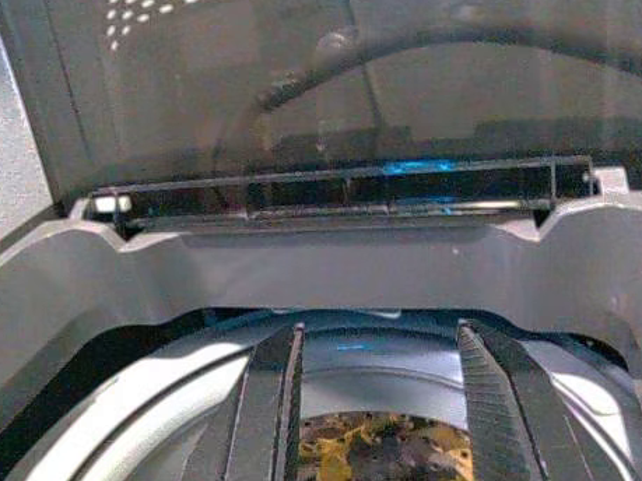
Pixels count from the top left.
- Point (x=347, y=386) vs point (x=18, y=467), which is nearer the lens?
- Point (x=18, y=467)
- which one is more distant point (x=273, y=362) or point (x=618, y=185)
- Point (x=618, y=185)
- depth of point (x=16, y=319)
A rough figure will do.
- 370 mm
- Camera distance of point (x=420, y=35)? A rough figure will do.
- 335 mm
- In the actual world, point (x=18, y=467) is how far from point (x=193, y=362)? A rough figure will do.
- 142 mm
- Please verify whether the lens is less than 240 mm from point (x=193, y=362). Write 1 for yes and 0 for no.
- 0
